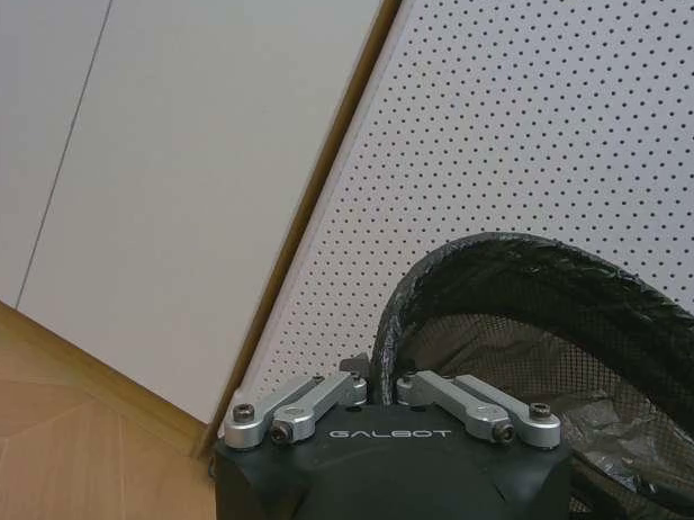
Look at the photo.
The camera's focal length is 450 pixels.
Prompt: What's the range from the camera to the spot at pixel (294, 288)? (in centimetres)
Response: around 68.5 cm

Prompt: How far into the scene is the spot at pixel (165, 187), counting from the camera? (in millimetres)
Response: around 714 mm

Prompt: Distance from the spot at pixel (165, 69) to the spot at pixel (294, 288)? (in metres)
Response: around 0.403 m

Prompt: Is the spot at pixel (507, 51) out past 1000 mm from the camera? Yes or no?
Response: no

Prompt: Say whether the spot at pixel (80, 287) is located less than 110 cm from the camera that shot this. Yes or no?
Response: yes

